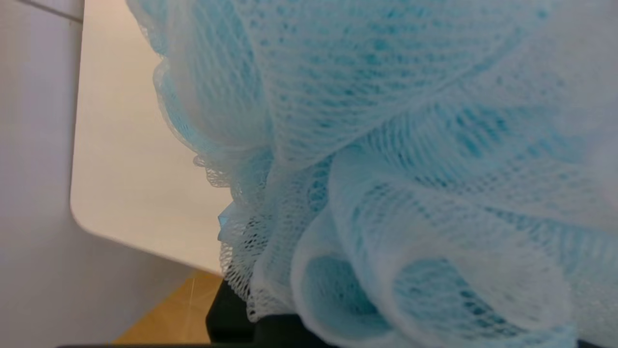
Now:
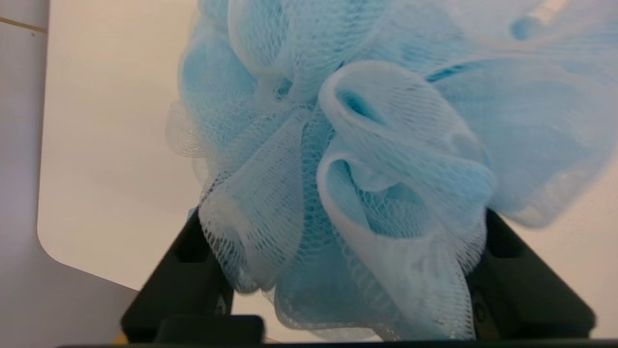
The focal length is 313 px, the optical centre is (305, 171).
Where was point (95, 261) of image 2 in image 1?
[121, 230]
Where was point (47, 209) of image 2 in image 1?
[78, 183]
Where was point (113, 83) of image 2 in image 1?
[139, 63]
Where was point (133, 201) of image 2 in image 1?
[156, 171]
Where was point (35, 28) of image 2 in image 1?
[72, 18]
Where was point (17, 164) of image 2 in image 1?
[54, 140]
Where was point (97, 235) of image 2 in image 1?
[123, 205]
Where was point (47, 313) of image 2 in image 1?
[76, 286]
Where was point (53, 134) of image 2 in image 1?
[85, 113]
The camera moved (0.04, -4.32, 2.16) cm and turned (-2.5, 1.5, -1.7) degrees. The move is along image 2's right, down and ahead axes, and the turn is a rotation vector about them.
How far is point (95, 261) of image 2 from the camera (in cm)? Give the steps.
In image 1: (121, 230)
Lens distortion: small
With the camera's turn undone = (121, 230) rotated by (2.5, -1.5, 1.7) degrees = (110, 211)
Parallax in y = 211 − 261 = -50 px
Pixels from centre = 211 − 171 = 40 px
Depth = (focal length × move down − pixels from centre × move ahead) / parallax = (313 × (-4.32) − 40 × 2.16) / (-50) = (-1352.16 − 86.4) / (-50) = -1438.56 / (-50) = 28.8 cm
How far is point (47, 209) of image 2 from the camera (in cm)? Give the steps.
In image 1: (78, 183)
Lens distortion: small
With the camera's turn undone = (78, 183) rotated by (2.5, -1.5, 1.7) degrees = (65, 162)
Parallax in y = 162 − 209 = -47 px
Pixels from centre = 162 − 171 = -9 px
Depth = (focal length × move down − pixels from centre × move ahead) / parallax = (313 × (-4.32) − (-9) × 2.16) / (-47) = (-1352.16 − (-19.44)) / (-47) = -1332.72 / (-47) = 28.4 cm
